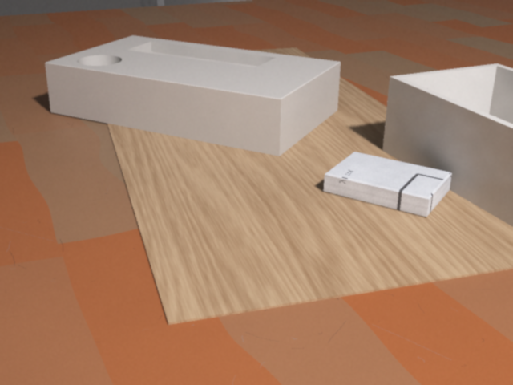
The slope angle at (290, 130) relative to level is 90 degrees.
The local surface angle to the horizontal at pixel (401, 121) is 90 degrees.
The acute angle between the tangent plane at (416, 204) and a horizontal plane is 90 degrees.
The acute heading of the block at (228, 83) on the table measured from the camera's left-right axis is 26 degrees.
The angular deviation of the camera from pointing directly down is 65 degrees.
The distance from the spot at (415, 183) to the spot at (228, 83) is 5.6 inches.
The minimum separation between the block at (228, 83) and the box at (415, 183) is 1.8 inches.
